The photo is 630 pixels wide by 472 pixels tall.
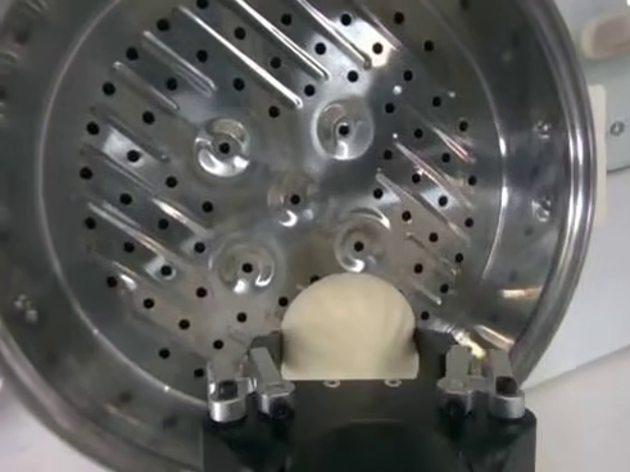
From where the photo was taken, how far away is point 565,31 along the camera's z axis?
197mm

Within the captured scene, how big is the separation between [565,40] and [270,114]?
6.20 inches

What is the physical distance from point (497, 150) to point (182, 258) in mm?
209

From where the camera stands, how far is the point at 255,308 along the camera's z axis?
26.9 centimetres

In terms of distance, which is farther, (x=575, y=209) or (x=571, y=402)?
(x=571, y=402)

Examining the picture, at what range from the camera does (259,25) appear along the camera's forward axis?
241 mm

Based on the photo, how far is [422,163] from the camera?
10.57 inches

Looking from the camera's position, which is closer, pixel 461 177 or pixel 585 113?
pixel 585 113

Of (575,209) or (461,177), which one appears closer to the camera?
(575,209)

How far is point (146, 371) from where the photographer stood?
0.262 metres

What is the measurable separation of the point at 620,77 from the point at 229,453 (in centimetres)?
51.1

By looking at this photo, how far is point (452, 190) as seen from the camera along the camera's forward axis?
0.896 feet

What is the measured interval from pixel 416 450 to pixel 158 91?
0.219 m

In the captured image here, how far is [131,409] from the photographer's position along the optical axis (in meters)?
0.231

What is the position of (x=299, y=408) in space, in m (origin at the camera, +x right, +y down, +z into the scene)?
(-0.005, 0.061, 0.149)

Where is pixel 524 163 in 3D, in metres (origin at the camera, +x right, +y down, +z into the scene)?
(0.127, -0.044, 0.252)

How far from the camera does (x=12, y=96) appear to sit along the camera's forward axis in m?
0.198

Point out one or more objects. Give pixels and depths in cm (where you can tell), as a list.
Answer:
- baozi (349,328)
- tray (176,193): 25.1 cm
